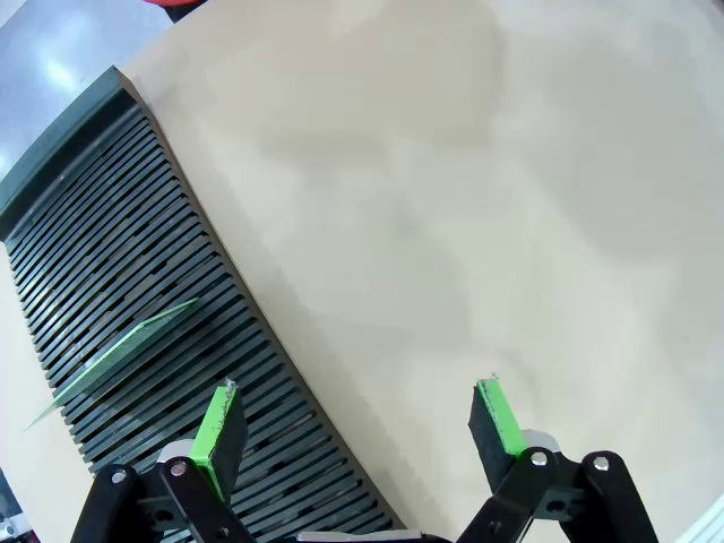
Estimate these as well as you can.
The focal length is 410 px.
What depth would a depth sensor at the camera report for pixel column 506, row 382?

0.235 m

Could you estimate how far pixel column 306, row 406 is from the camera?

0.225 m

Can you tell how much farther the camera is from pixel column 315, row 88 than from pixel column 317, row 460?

0.054 m

